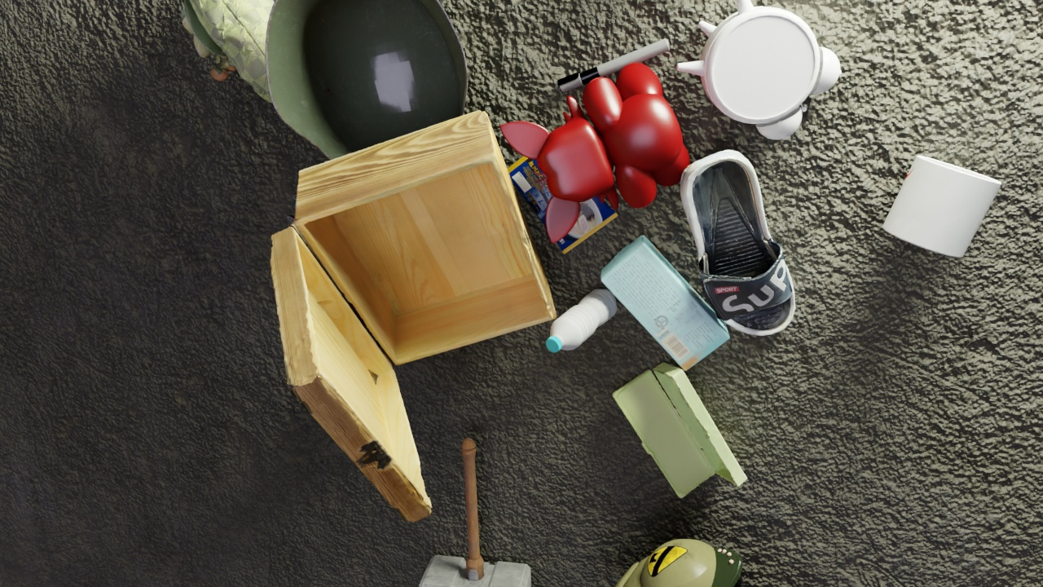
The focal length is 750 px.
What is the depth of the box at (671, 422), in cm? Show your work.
Opposite edges: (663, 363), (736, 485)
Real size parallel to the image plane ≈ 19.4 cm
Apparent size = √((736 - 663)² + (485 - 363)²) = 142 px
Depth = focal length · real size / apparent size = 750 · 19.4 / 142 = 102.5 cm
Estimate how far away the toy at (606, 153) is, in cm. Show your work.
Opposite edges: (508, 144), (658, 77)
Real size parallel to the image plane ≈ 19.5 cm
Apparent size = √((658 - 508)² + (144 - 77)²) = 164 px
Depth = focal length · real size / apparent size = 750 · 19.5 / 164 = 89.2 cm
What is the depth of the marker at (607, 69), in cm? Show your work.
Opposite edges: (557, 88), (669, 43)
Real size parallel to the image plane ≈ 14.6 cm
Apparent size = √((669 - 557)² + (88 - 43)²) = 121 px
Depth = focal length · real size / apparent size = 750 · 14.6 / 121 = 90.5 cm
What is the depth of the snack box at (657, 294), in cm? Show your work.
Opposite edges: (618, 252), (710, 353)
Real size parallel to the image plane ≈ 17.9 cm
Apparent size = √((710 - 618)² + (353 - 252)²) = 137 px
Depth = focal length · real size / apparent size = 750 · 17.9 / 137 = 98.0 cm
